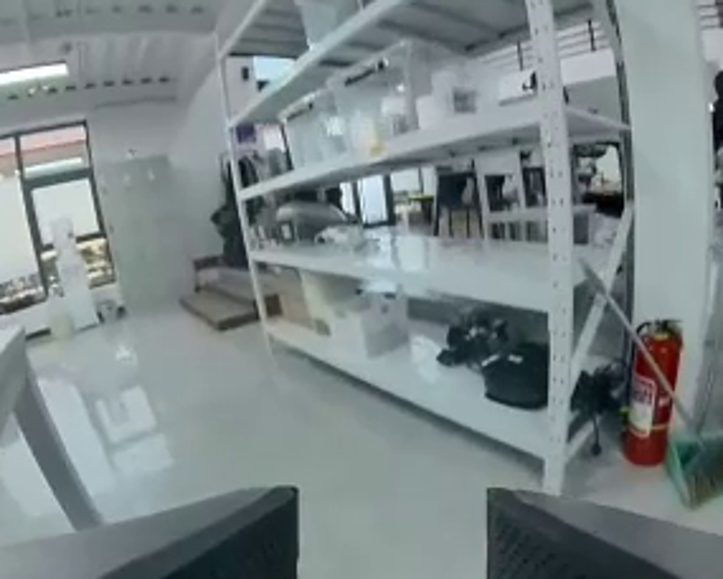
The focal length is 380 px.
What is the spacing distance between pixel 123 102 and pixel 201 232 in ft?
6.415

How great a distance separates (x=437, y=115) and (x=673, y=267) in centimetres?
80.6

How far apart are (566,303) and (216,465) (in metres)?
1.354

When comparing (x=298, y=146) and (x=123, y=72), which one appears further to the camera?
(x=123, y=72)

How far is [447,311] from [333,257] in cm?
79.0

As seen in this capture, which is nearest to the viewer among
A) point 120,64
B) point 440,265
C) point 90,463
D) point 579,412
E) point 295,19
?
point 579,412

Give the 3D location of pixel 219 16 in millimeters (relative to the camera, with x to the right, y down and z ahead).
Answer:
(-1311, -2454, 2978)

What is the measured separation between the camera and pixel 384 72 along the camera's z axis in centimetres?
111.6

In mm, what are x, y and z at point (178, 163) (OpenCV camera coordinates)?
(-2398, -1638, 4694)

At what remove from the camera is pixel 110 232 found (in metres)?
4.103

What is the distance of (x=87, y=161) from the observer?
419.7 cm

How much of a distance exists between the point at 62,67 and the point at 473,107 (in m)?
3.486

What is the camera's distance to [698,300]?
0.846 metres

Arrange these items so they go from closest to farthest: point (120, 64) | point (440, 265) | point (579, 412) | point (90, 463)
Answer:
point (579, 412) < point (440, 265) < point (90, 463) < point (120, 64)

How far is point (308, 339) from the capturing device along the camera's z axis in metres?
2.069

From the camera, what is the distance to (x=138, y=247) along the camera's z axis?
4.314 metres

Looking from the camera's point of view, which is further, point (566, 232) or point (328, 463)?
point (328, 463)

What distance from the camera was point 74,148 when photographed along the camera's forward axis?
160.49 inches

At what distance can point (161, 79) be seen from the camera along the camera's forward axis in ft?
14.285

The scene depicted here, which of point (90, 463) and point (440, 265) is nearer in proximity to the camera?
point (440, 265)

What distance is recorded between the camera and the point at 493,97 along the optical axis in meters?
1.363

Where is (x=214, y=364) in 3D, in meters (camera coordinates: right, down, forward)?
(-0.962, 0.484, 2.411)

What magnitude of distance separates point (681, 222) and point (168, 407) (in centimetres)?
234.7
